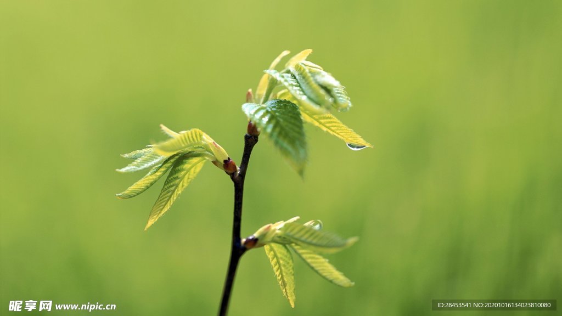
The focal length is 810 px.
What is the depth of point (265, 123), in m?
0.181
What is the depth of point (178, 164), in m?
0.205
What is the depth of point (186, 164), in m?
0.208
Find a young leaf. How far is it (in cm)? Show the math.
Position in the image: (329, 125)
Edge pixels: (277, 93), (371, 147)
Size in the image = sqrt((371 - 277)^2 + (147 - 93)^2) = 108 px
Actual size: about 2.8 cm
Depth = focal length * actual size / size in the image = 810 * 2.8 / 108 = 21.0 cm
